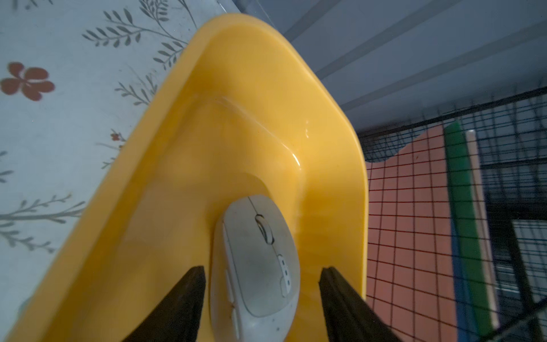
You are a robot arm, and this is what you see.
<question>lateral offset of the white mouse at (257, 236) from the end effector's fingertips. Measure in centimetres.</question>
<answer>0.5 centimeters left</answer>
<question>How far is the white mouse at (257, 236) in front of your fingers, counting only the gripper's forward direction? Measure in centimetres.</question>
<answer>2.2 centimeters</answer>
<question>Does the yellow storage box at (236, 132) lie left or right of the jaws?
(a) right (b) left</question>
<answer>b</answer>
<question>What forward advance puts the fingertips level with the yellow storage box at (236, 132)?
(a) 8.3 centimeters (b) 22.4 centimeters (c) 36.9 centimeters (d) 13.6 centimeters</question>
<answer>a</answer>
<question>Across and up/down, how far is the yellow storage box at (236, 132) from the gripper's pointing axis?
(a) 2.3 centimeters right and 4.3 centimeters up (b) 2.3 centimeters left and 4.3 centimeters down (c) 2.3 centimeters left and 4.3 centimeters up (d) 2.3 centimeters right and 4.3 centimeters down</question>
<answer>c</answer>
